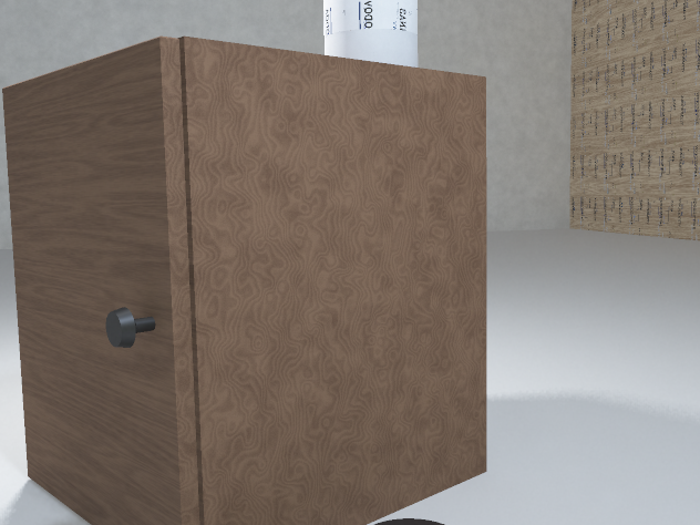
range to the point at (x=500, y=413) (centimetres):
91.9
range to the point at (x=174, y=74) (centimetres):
48.6
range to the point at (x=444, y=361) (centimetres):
68.1
